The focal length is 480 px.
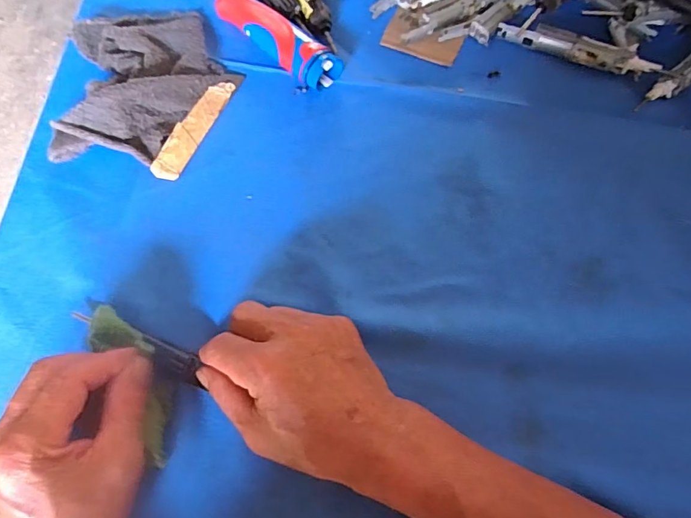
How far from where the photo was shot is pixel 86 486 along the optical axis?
26.9 cm

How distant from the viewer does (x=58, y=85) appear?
1.364ft

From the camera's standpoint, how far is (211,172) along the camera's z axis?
1.265ft

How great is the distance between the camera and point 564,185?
0.373 metres

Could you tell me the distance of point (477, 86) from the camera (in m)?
0.396

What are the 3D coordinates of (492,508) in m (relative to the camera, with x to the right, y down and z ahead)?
(0.080, 0.135, 0.256)

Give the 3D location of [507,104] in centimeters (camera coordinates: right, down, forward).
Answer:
(13.4, -12.8, 39.0)

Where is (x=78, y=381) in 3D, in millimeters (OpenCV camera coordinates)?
(-152, 70, 277)

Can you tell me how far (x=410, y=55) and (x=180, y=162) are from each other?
0.700 feet

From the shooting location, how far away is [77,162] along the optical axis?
391mm

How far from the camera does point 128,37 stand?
1.325ft

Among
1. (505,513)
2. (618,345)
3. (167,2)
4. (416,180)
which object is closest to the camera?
(505,513)

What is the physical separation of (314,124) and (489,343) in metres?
0.223

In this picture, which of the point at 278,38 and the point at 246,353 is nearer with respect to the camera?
the point at 246,353

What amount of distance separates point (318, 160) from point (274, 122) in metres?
0.051

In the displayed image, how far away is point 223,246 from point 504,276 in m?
0.211

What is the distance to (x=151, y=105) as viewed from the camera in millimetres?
391

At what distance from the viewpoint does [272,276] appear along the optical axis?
354mm

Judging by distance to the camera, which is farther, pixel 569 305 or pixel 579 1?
pixel 579 1

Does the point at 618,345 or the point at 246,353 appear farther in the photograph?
the point at 618,345

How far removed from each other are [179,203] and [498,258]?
249 mm

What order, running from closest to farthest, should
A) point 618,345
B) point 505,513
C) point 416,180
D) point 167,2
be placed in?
point 505,513, point 618,345, point 416,180, point 167,2

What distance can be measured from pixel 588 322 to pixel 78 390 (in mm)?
332
